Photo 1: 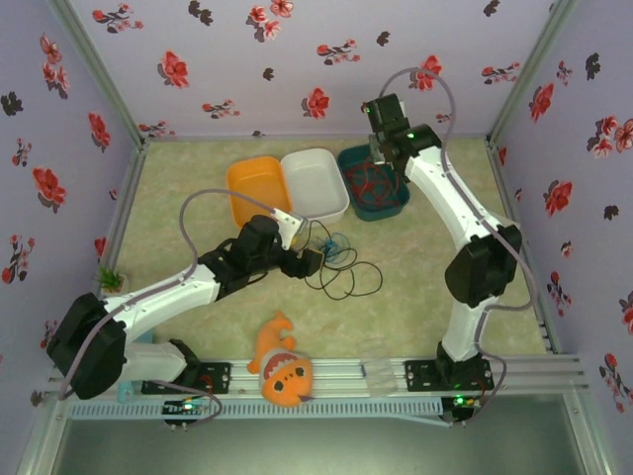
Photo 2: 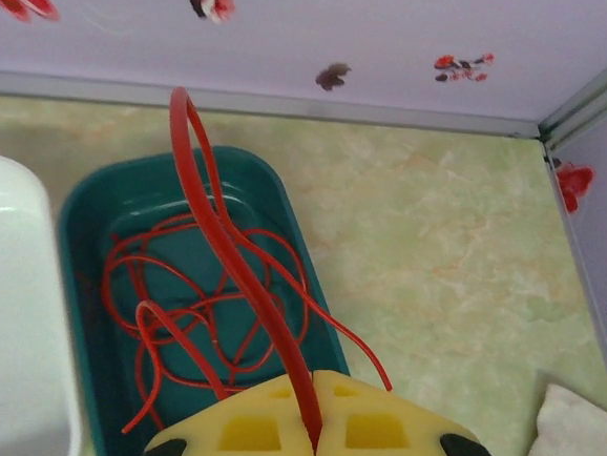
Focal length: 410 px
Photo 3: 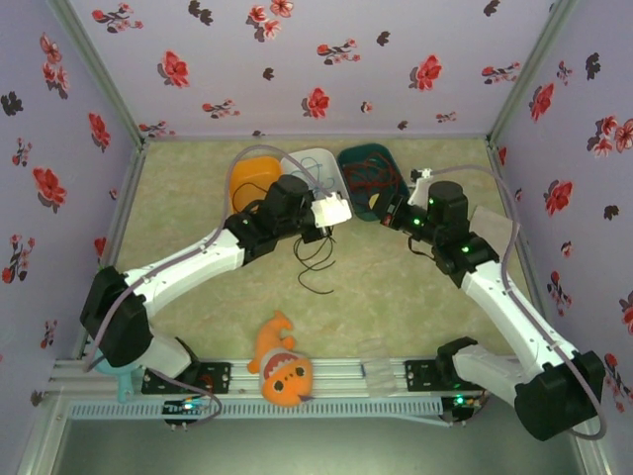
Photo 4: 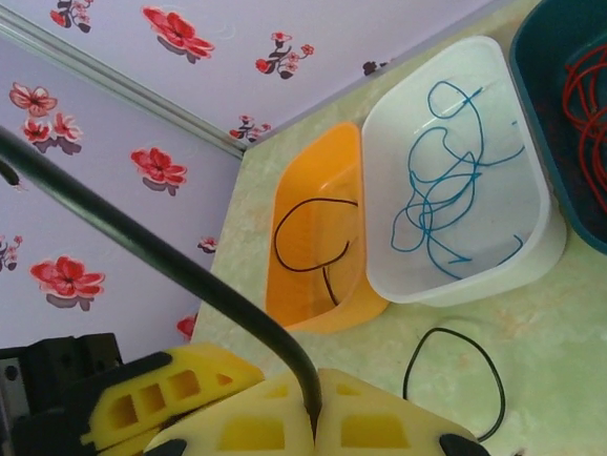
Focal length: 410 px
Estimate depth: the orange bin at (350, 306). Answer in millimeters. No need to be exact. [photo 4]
Approx. 380 millimeters.
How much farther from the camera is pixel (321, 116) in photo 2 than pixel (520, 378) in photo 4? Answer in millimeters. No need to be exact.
156 millimeters.
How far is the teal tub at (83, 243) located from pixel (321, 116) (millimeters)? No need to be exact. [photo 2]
Approx. 275 millimeters.
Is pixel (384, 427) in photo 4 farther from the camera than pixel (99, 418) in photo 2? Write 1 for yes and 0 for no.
0
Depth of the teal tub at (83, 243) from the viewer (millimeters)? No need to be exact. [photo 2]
Approx. 303 millimeters.
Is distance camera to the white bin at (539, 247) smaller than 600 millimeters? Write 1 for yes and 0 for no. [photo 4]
1
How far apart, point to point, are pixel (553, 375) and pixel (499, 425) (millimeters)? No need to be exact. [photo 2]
Approx. 80 millimeters.
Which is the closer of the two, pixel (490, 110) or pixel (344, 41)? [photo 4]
Pixel (490, 110).
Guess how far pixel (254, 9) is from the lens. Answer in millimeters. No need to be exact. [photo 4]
Approx. 587 millimeters.
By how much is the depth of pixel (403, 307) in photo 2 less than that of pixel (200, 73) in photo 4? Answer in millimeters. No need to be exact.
360 millimeters.
